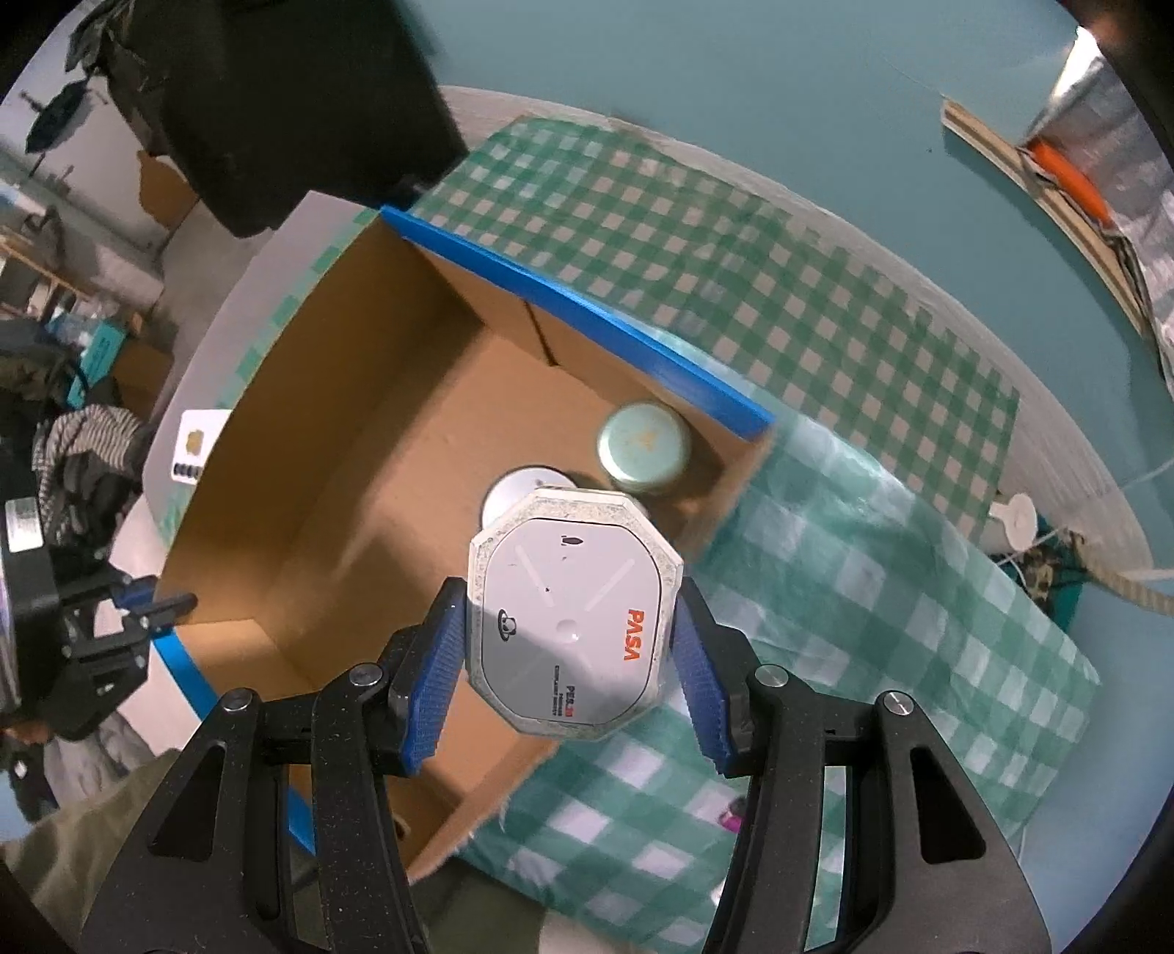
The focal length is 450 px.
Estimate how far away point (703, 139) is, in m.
0.601
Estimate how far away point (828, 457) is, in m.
0.250
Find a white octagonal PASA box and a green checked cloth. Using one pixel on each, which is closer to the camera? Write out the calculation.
White octagonal PASA box: at (572, 581), depth ≈ 10.4 cm
Green checked cloth: at (687, 253), depth ≈ 64.3 cm
Depths: 10.4 < 64.3
Closer to the camera: white octagonal PASA box
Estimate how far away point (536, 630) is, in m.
0.103
